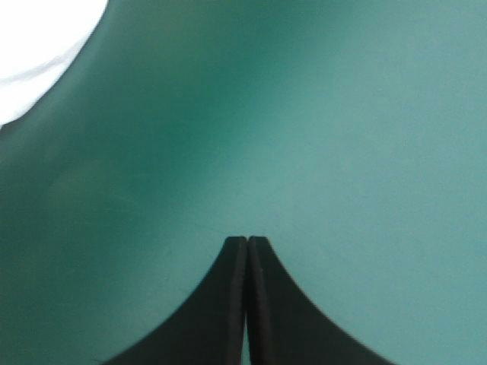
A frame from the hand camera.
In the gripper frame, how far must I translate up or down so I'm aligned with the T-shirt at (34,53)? Up by 4.6 cm
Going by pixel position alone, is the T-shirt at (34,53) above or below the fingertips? Above
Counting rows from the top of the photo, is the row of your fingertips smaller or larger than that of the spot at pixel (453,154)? Larger
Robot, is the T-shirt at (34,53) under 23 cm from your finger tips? No
